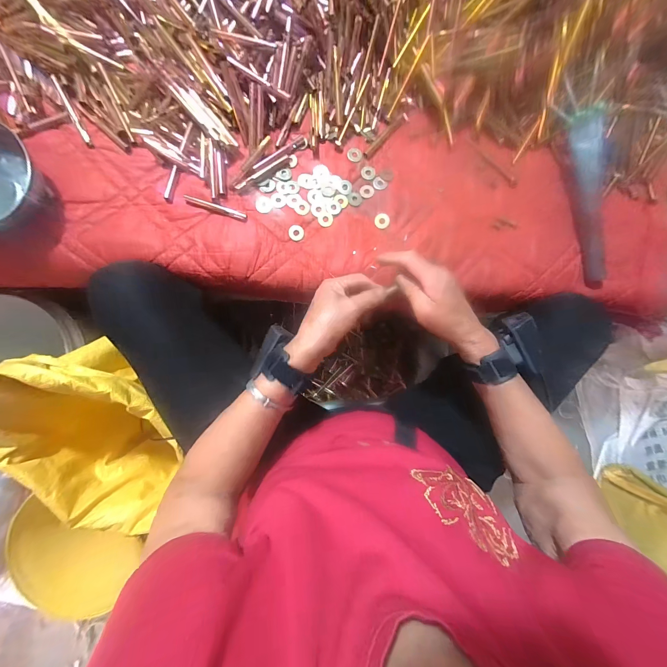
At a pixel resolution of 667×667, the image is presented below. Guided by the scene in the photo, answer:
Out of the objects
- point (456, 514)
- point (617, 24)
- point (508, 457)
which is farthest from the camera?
point (617, 24)

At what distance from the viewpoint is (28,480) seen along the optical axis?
0.432 meters

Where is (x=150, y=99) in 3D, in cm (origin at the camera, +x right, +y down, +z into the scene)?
(-25.6, -32.7, 39.4)

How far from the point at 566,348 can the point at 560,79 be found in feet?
1.274

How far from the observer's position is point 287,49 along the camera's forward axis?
0.386m

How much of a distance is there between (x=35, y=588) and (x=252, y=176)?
86.7 cm

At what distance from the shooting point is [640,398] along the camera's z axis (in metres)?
0.831

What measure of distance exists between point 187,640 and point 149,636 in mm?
28

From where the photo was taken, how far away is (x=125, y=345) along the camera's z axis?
35.1 centimetres

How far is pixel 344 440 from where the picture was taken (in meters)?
0.350

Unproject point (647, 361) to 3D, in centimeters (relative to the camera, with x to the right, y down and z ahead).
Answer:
(91.8, 8.2, 82.5)

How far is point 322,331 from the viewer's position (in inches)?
12.08

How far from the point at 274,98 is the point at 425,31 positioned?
238 millimetres

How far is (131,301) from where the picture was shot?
13.70 inches

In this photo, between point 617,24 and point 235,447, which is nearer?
point 235,447

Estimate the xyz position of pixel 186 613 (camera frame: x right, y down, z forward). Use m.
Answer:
(-0.093, 0.178, 0.179)

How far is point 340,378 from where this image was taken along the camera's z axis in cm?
71.0

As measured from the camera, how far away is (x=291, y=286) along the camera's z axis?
414 millimetres

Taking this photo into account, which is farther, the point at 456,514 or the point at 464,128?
the point at 464,128

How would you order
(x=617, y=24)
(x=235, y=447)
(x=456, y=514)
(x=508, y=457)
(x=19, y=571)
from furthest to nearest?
(x=19, y=571), (x=617, y=24), (x=508, y=457), (x=235, y=447), (x=456, y=514)

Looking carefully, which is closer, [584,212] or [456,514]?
[456,514]

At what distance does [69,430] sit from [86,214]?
0.375 m

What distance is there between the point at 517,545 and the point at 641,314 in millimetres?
435
